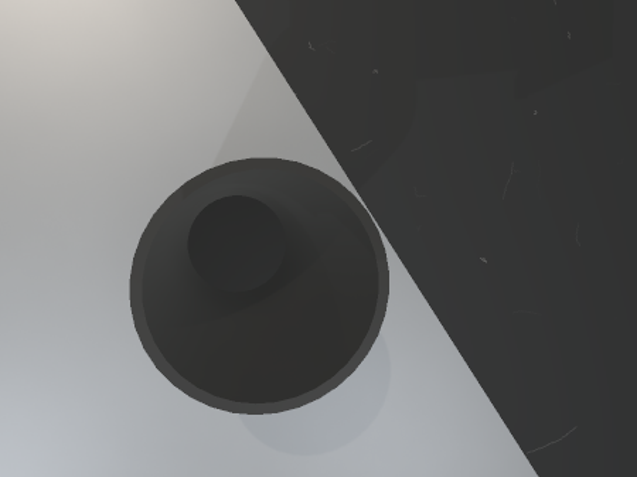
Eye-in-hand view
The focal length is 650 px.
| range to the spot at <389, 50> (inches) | 11.2 |
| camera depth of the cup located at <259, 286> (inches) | 10.9 |
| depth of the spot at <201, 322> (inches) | 8.7 |
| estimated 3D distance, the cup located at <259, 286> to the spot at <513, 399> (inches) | 5.4 |
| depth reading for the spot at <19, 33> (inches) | 10.0 |
